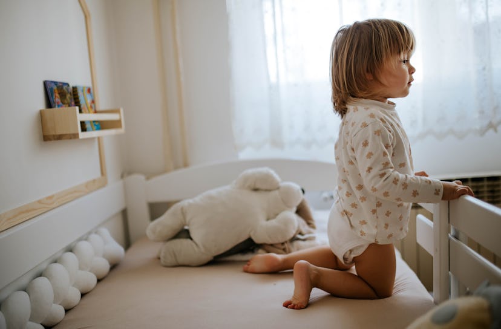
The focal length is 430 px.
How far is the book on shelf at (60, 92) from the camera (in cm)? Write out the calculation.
Edges: (45, 93), (72, 93)
Real size ≈ 9.7 cm
Size in pixels = 72 − 45 = 27 px
Distance = focal length × real size ÷ size in pixels = 430 × 9.7 ÷ 27 = 154.5 cm
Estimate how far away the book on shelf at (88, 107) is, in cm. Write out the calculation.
Edges: (80, 85), (91, 130)
Real size ≈ 17.8 cm
Size in pixels = √((91 − 80)² + (130 − 85)²) = 46 px
Distance = focal length × real size ÷ size in pixels = 430 × 17.8 ÷ 46 = 166.4 cm
